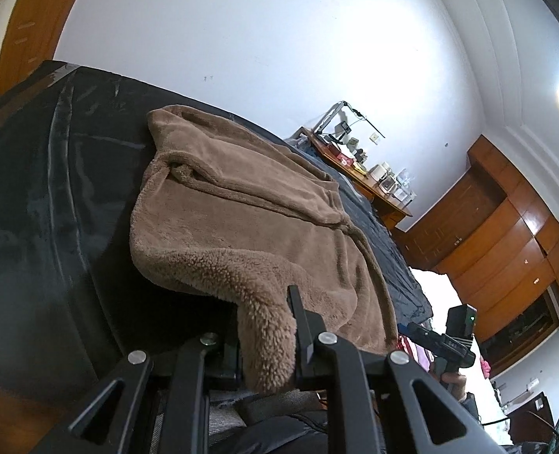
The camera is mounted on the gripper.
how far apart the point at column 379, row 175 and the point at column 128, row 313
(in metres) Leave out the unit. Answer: 2.29
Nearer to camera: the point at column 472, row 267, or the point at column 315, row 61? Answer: point at column 315, row 61
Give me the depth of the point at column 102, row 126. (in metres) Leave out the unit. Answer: 0.28
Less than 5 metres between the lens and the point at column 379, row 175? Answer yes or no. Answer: Yes.
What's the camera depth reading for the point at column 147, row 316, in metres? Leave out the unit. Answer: 0.17
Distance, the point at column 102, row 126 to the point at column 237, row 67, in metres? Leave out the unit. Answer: 1.49
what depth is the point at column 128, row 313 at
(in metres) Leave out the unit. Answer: 0.16
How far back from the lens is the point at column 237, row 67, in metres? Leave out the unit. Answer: 1.40
